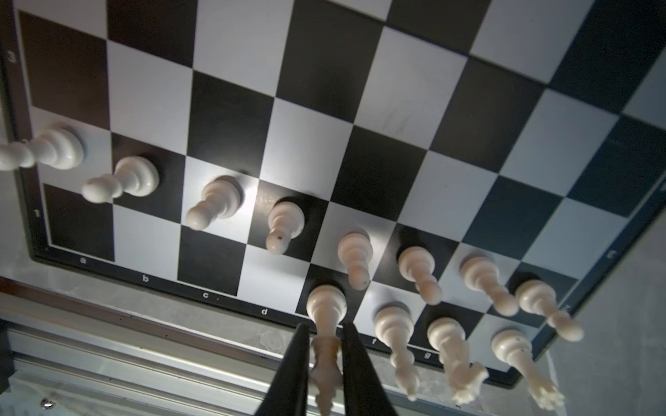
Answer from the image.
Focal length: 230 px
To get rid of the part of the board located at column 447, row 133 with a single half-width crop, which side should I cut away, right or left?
Right
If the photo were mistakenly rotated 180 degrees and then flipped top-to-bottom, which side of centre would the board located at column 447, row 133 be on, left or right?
Left
